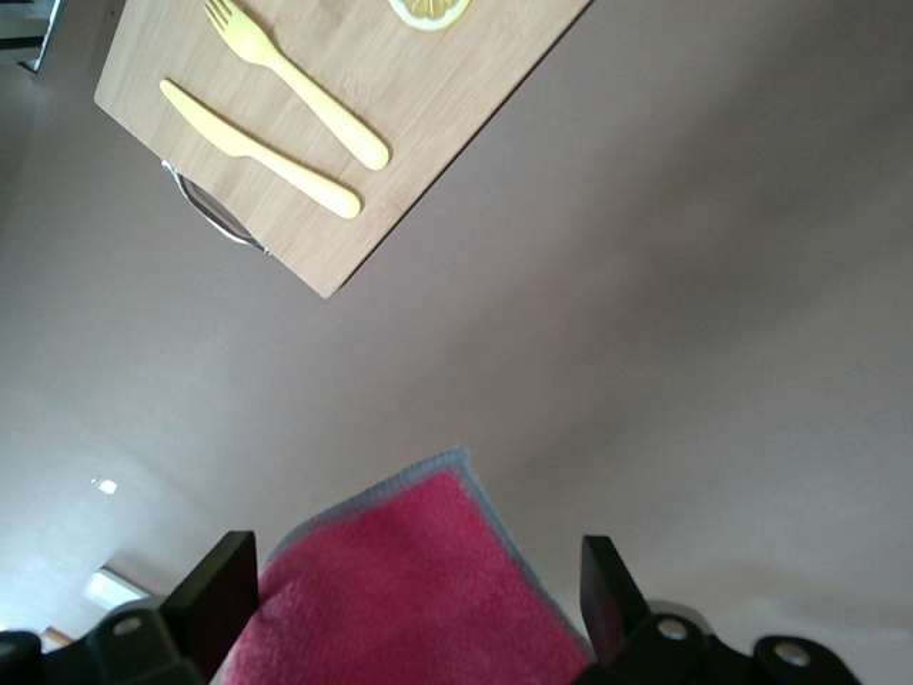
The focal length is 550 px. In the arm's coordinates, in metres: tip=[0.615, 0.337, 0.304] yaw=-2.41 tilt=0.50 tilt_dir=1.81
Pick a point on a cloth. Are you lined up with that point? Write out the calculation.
Cloth: at (404, 585)
Where the gripper would land: (423, 545)
Offset right in the picture: about 0.001 m
Offset up in the picture: about 0.007 m (measured in the arm's xy plane; from this camera angle, the point appears below the landing spot)
Picture right, in the arm's axes = (cos(yaw), sin(yaw)) = (cos(-2.41), sin(-2.41)) = (-0.744, -0.668)
Picture up, in the arm's axes = (-sin(yaw), cos(yaw)) = (0.668, -0.744)
Move = offset right * picture right + offset up * picture up = 0.001 * (-0.744, -0.668) + 0.007 * (0.668, -0.744) = (0.004, -0.006) m
Target = tip + move = (0.615, 0.337) + (0.004, -0.006) = (0.619, 0.331) m
Distance to move = sqrt(0.004^2 + (-0.006)^2) = 0.007 m
Lined up (within 0.02 m)? 0.007 < 0.02, so yes
